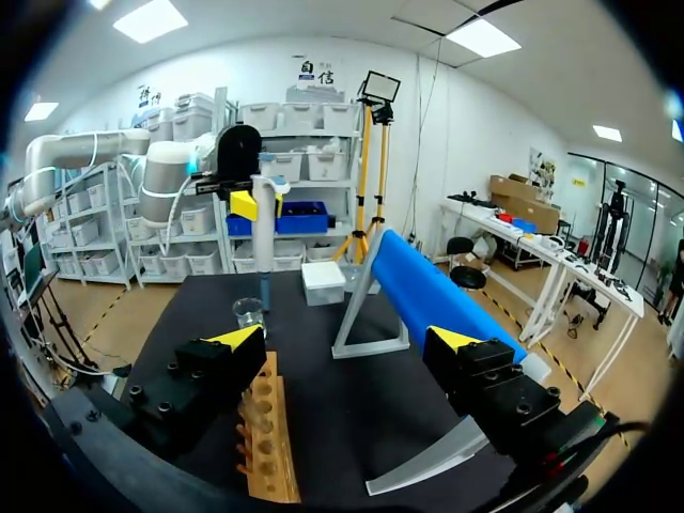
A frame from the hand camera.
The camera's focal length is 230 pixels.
> Quick sanity check: the spot at (516, 242) more than 0.68 m out from the camera? True or false?
True
> depth from camera for the spot at (416, 160)
Around 2.40 m.
> Can you tell how far the spot at (466, 188) is from the camera?
The camera is 2.69 m from the spot at (466, 188).
> What distance is the spot at (343, 247) from the camera at?
It's roughly 1.90 m from the lens.
> Find the distance between the spot at (527, 218) and the camera.
2.21 m, roughly.
